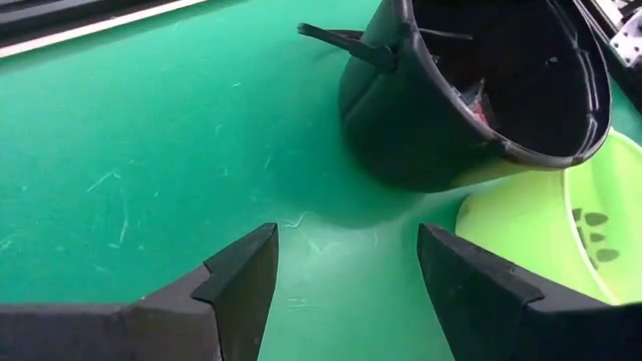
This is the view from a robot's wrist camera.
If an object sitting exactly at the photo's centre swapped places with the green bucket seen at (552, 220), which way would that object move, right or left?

right

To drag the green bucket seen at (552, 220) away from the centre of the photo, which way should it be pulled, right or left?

right

